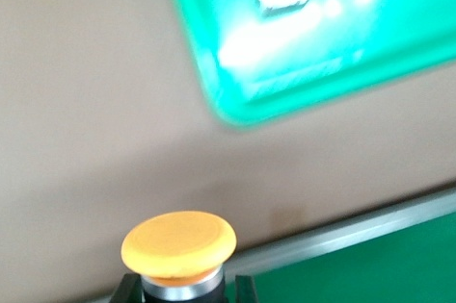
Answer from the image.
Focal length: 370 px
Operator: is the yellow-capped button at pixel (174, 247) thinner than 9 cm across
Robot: Yes.
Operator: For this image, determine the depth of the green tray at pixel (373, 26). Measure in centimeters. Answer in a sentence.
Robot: Its depth is about 28.2 cm.
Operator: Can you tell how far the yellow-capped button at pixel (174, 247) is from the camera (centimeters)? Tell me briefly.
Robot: Roughly 13.2 cm.
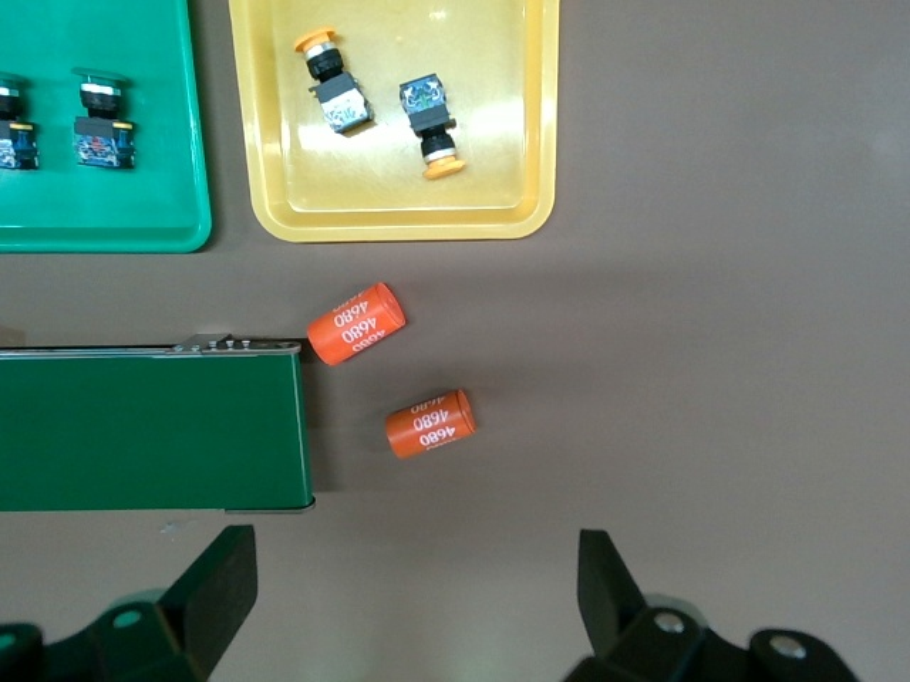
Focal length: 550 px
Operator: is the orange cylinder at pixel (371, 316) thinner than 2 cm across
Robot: No.
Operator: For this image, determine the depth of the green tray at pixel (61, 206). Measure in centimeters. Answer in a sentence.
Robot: Its depth is about 50.7 cm.
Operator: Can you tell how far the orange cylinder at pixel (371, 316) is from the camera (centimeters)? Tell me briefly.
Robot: Roughly 49.5 cm.
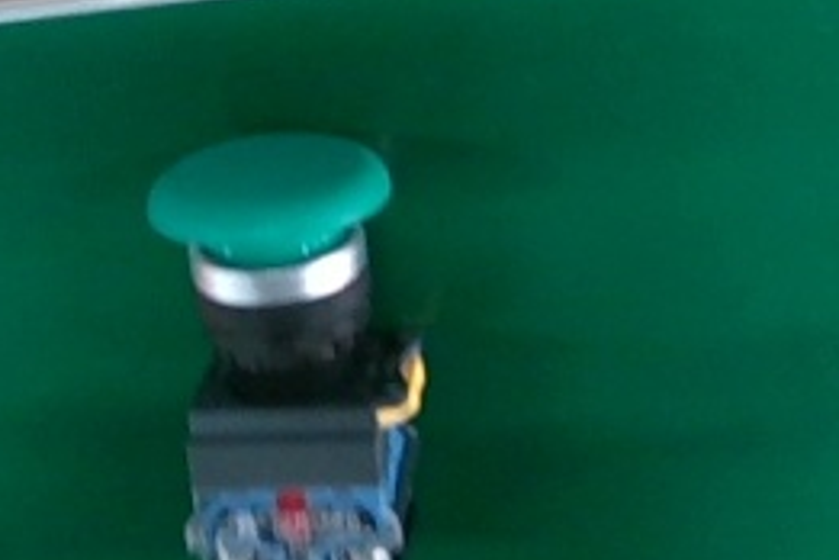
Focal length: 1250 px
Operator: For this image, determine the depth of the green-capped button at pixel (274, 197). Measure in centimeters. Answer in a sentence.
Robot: Its depth is about 20.3 cm.
